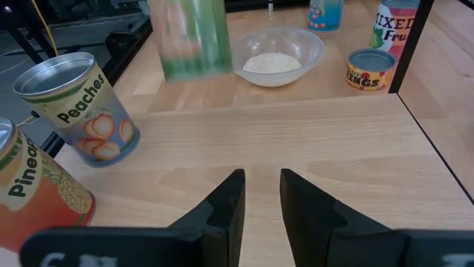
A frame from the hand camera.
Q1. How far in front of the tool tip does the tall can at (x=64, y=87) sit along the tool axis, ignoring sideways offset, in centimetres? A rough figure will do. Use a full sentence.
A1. Depth-wise, along the approach, the tall can at (x=64, y=87) lies in front of the fingers by 10 cm.

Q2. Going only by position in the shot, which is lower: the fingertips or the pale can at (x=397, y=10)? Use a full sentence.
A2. The fingertips are lower in the shot.

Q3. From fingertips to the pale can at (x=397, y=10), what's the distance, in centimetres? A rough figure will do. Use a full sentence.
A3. The Euclidean distance from the gripper fingertips to the pale can at (x=397, y=10) is 38 cm.

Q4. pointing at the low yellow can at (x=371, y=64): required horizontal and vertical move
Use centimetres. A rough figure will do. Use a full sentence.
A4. Centering the claw on the low yellow can at (x=371, y=64) means moving it 18 cm to the right and 3 cm up.

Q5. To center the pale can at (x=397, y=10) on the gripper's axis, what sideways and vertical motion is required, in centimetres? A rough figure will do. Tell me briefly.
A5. It's 22 cm to the right and 11 cm up.

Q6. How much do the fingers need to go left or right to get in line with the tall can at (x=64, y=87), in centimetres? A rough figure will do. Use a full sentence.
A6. The side offset from the fingertips to the tall can at (x=64, y=87) works out to 15 cm to the left.

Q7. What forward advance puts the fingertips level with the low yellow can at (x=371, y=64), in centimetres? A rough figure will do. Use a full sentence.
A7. The gripper's remaining advance to be level with the low yellow can at (x=371, y=64) is 27 cm.

